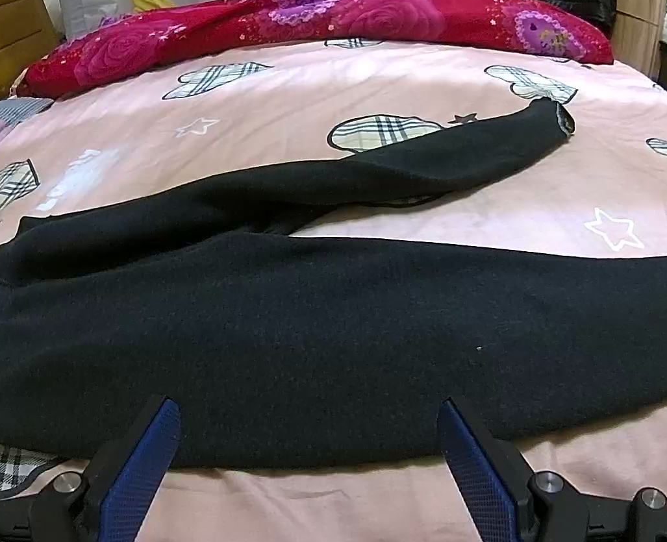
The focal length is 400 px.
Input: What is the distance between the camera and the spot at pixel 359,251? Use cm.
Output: Around 28.6 cm.
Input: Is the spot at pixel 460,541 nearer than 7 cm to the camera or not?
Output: No.
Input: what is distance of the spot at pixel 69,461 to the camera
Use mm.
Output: Depth: 179 mm.
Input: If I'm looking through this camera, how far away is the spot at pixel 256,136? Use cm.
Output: 47.6 cm, roughly.
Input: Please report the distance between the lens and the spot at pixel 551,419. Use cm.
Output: 18.8 cm from the camera.
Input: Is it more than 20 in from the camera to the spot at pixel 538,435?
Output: No.
